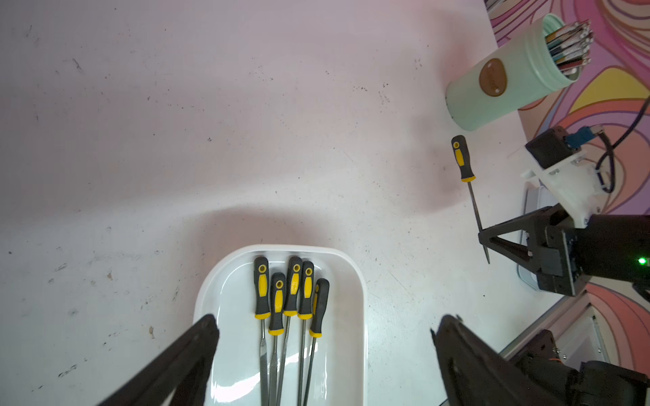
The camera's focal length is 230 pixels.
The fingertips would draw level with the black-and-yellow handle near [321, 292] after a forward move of 5.2 inches.
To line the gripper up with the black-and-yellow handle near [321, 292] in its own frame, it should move 0.2 inches left and 5.0 inches down.
